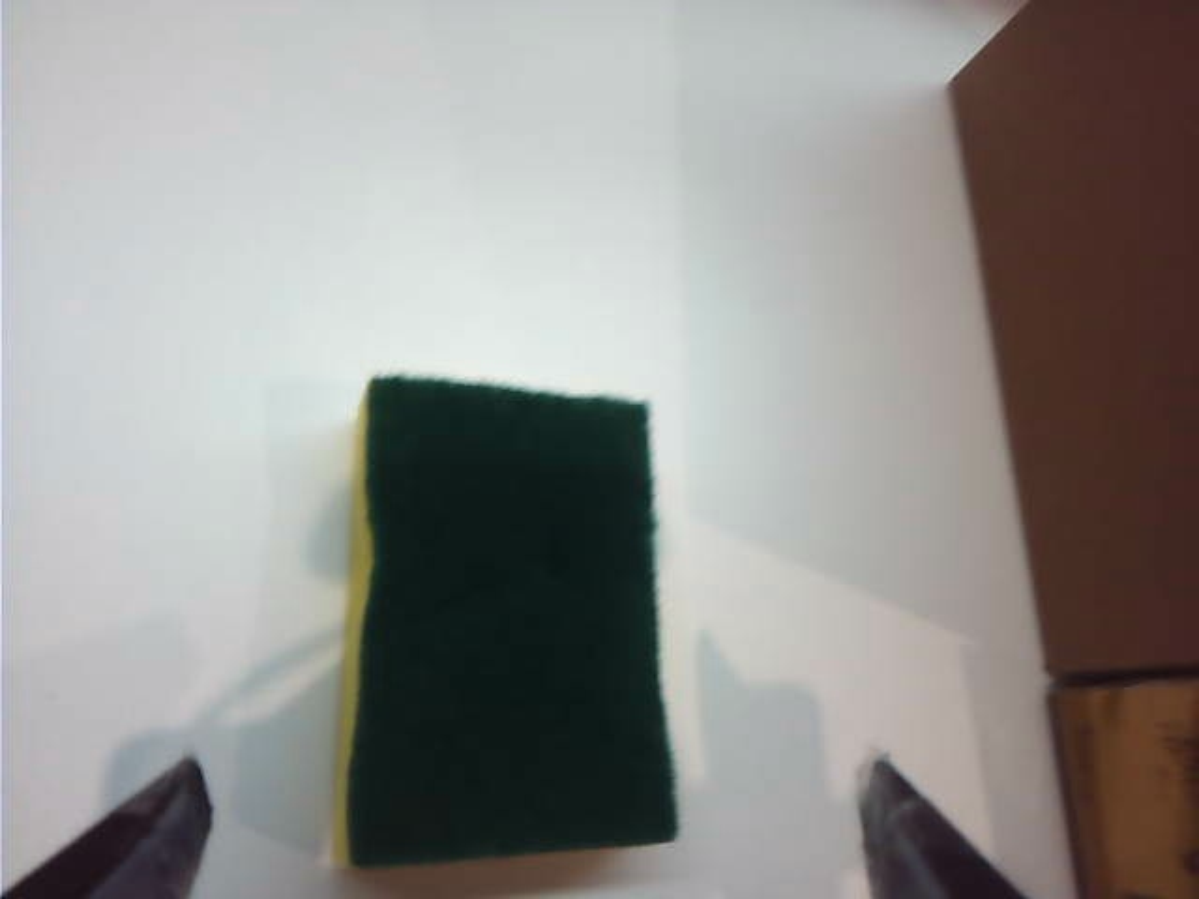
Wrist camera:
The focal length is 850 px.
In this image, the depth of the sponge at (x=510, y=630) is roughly 18.6 cm.
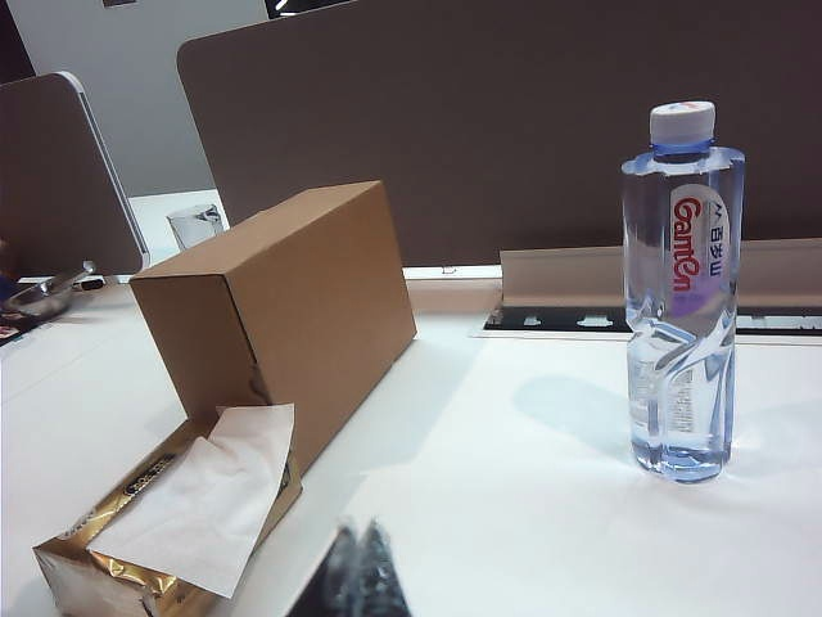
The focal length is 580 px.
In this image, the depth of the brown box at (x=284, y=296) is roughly 42.9 cm.
